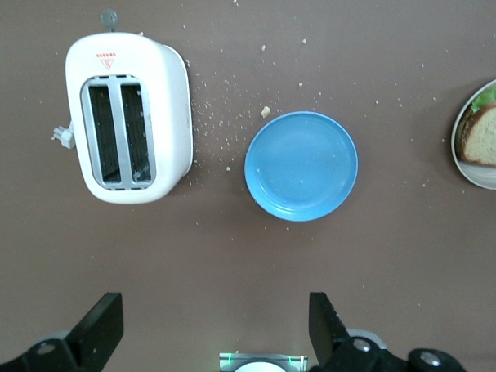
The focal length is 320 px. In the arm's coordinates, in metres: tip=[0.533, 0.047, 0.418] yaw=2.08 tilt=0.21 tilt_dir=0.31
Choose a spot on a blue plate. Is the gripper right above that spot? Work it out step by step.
Blue plate: pixel (302, 157)
Going straight down, the gripper lands at: (241, 144)
Error right in the image: about 0.110 m
Error up in the image: about -0.025 m
Image right, in the arm's axes = (cos(yaw), sin(yaw)) = (cos(2.08), sin(2.08)) = (-0.487, 0.873)
Image up, in the arm's axes = (-sin(yaw), cos(yaw)) = (-0.873, -0.487)
Move = error right * image right + error up * image up = 0.110 * (-0.487, 0.873) + (-0.025) * (-0.873, -0.487) = (-0.032, 0.108) m
Goal = tip + move = (0.533, 0.047) + (-0.032, 0.108) = (0.501, 0.155) m
Length of the move = sqrt((-0.032)^2 + 0.108^2) = 0.113 m
Lined up (within 0.02 m)? 0.113 >= 0.02, so no
